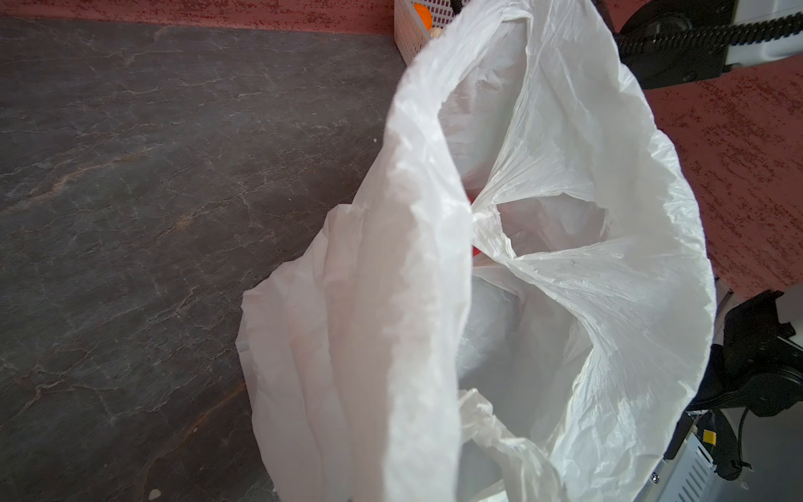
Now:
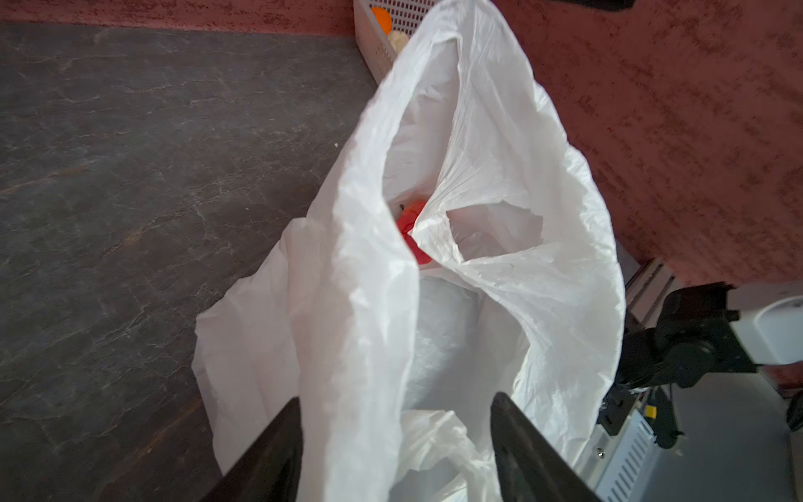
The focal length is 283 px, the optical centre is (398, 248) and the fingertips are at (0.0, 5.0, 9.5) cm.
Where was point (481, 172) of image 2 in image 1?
[540, 162]
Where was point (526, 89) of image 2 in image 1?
[607, 68]
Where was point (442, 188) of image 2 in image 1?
[496, 180]
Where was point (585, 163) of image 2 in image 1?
[672, 148]
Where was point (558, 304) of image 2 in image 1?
[629, 304]
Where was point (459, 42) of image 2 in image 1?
[530, 22]
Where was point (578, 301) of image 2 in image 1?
[654, 301]
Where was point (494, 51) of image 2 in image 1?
[571, 29]
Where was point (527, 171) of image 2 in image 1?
[596, 160]
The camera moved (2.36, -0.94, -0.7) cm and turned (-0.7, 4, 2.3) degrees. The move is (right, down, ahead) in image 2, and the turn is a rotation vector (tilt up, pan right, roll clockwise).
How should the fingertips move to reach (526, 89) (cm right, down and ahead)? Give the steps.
Match in image 1: (607, 68)
Lens distortion: small
With the camera's turn undone = (607, 68) rotated by (0.7, -4, -2.3) degrees = (572, 64)
Parallax in x = 572 - 526 = 46 px
Pixels from centre = 572 - 398 = 174 px
Depth = (focal length * move right - pixels from centre * move ahead) / parallax = (283 * 2.36 - 174 * (-0.7)) / 46 = (667.88 - (-121.8)) / 46 = 789.68 / 46 = 17.2 cm
Right of the camera: about 7.8 cm
Down from the camera: about -9.1 cm
From the fingertips = (right, down, depth) - fingertips = (7.8, -9.1, 17.2) - (0.0, 5.0, 9.5) = (7.8, -14.1, 7.7) cm
Between the fingers? no
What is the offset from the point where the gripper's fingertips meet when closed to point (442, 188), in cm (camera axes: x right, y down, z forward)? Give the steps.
Match in image 1: (496, 180)
Lens distortion: small
With the camera's turn undone = (496, 180) rotated by (0.7, -4, -2.3) degrees = (472, 174)
Parallax in x = 472 - 442 = 30 px
Pixels from centre = 472 - 398 = 74 px
Depth = (focal length * move right - pixels from centre * move ahead) / parallax = (283 * 2.36 - 74 * (-0.7)) / 30 = (667.88 - (-51.8)) / 30 = 719.68 / 30 = 24.0 cm
Right of the camera: about 3.8 cm
Down from the camera: about -4.8 cm
From the fingertips = (right, down, depth) - fingertips = (3.8, -4.8, 24.0) - (0.0, 5.0, 9.5) = (3.8, -9.8, 14.5) cm
Between the fingers? no
